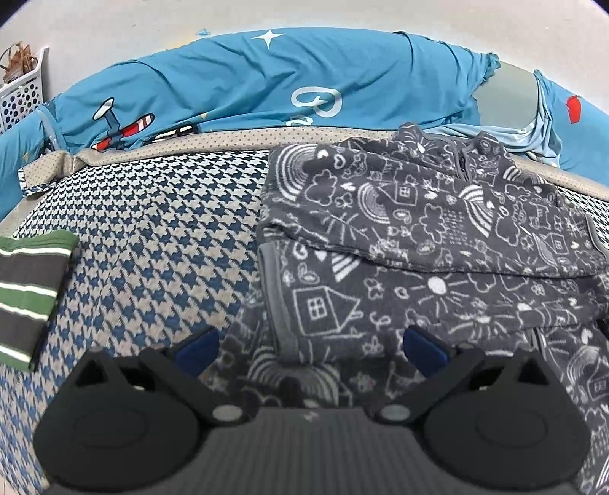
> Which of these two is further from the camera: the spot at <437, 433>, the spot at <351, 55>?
Looks like the spot at <351, 55>.
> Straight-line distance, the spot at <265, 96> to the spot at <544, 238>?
Straight line: 41 centimeters.
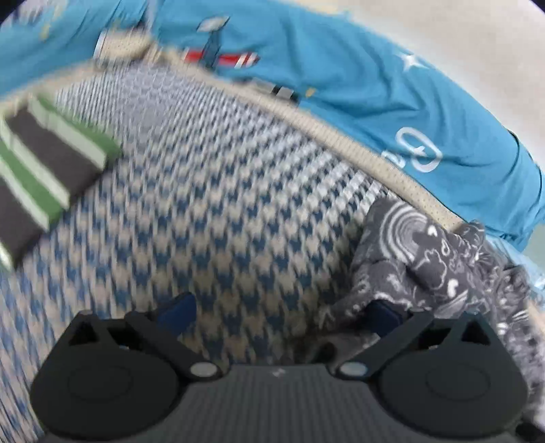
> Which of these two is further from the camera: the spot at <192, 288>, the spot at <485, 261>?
Looks like the spot at <485, 261>.
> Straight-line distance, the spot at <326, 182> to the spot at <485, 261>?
Straight line: 23 centimeters.
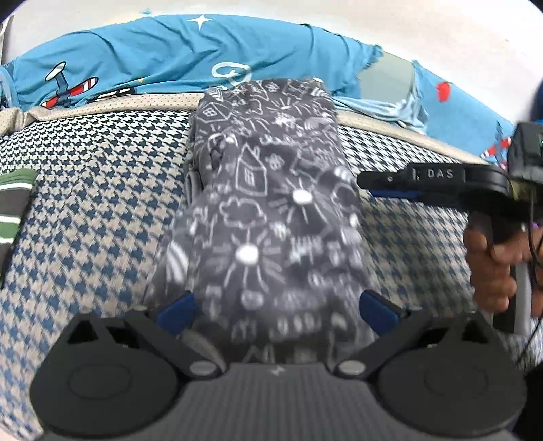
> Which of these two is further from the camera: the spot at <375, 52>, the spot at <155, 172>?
Looks like the spot at <375, 52>.
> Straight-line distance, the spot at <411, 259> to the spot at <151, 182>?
Straight line: 34 centimeters.
